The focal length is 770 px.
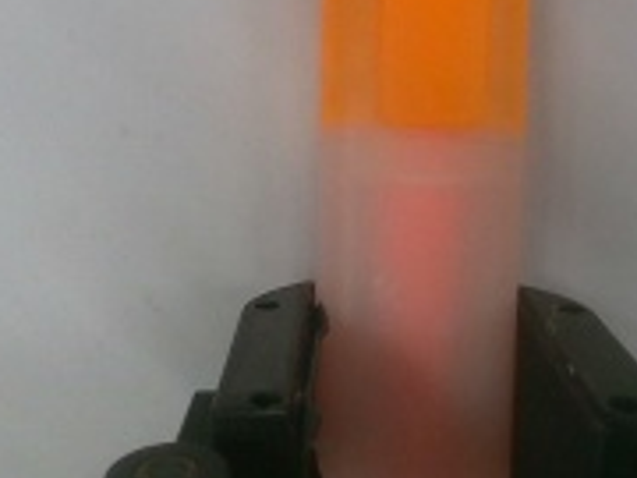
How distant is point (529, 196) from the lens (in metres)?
0.11

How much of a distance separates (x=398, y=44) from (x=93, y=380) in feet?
0.21

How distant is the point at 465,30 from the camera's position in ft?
0.26

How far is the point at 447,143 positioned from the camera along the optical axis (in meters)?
0.08

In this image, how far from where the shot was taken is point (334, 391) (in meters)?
0.08

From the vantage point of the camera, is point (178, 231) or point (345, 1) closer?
point (345, 1)

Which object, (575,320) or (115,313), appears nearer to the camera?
(575,320)

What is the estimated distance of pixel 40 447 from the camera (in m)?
0.11

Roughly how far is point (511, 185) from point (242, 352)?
3.4 centimetres

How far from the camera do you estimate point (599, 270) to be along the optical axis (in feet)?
0.37

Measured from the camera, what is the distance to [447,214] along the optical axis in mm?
80

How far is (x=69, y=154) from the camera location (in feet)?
0.37

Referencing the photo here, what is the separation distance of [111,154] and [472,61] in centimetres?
5.6

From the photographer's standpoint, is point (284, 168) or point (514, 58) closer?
point (514, 58)

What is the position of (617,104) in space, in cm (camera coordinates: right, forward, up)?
(4.4, 11.4, 1.9)

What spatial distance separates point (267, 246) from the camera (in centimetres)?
11.2

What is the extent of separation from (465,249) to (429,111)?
0.01 metres

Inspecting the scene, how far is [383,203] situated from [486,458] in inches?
1.16

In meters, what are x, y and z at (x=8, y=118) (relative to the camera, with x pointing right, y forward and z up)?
(-0.044, 0.113, 0.017)

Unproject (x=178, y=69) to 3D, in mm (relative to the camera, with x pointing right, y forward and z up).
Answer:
(-20, 114, 24)
